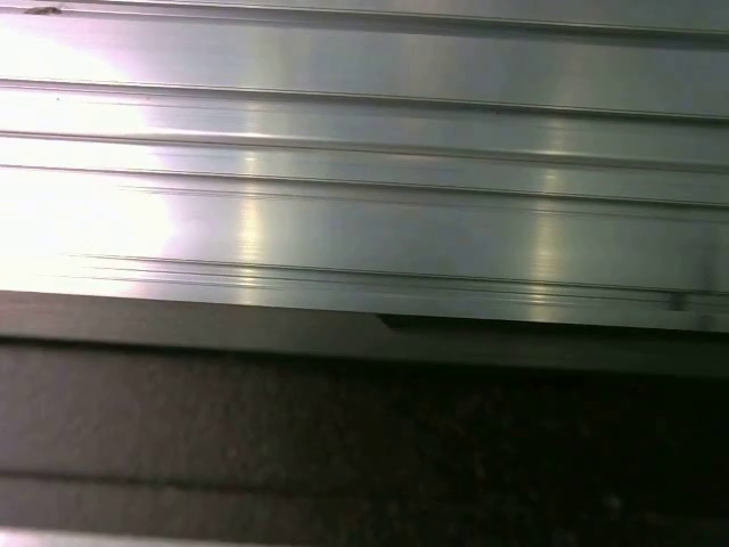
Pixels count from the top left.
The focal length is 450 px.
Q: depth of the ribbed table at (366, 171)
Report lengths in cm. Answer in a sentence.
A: The range from the camera to the ribbed table at (366, 171) is 21.2 centimeters.
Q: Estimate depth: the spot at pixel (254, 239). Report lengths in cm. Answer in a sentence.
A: In this image, the depth of the spot at pixel (254, 239) is roughly 22.2 centimeters.
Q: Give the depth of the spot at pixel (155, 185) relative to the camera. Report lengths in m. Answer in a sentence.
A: From the lens, the spot at pixel (155, 185) is about 0.218 meters away.
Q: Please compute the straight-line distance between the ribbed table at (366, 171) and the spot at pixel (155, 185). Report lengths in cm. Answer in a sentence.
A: Taking depth into account, the ribbed table at (366, 171) and the spot at pixel (155, 185) are 10.3 centimeters apart.
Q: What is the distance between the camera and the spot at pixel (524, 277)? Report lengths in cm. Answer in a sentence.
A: In this image, the depth of the spot at pixel (524, 277) is roughly 22.8 centimeters.
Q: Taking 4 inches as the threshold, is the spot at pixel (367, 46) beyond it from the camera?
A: Yes.
